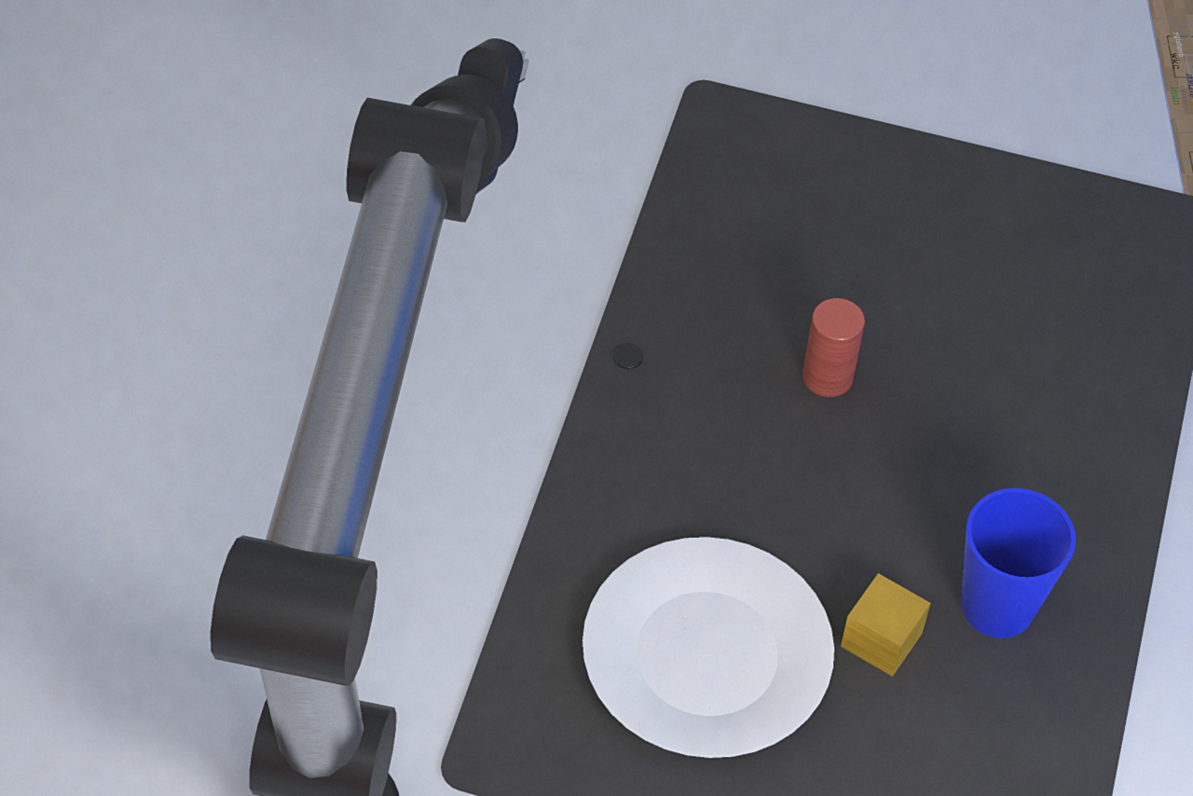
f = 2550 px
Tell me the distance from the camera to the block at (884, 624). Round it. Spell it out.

One hundred seventy-four centimetres.

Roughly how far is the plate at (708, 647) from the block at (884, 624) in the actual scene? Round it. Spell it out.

Twelve centimetres.

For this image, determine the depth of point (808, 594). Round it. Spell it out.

One hundred seventy-eight centimetres.

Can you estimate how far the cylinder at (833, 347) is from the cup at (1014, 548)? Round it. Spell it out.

Twenty centimetres.

